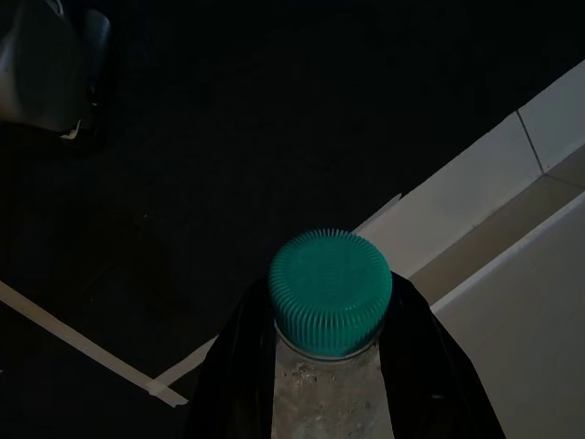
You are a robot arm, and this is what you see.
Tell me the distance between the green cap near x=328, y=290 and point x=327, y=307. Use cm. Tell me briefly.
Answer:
~0.4 centimeters
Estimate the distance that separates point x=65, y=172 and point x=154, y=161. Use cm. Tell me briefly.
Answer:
Looks like 11.7 centimeters.
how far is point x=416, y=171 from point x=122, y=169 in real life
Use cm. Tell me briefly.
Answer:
Straight line: 43.3 centimeters.
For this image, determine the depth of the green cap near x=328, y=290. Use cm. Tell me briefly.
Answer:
The camera is 8.2 centimeters from the green cap near x=328, y=290.
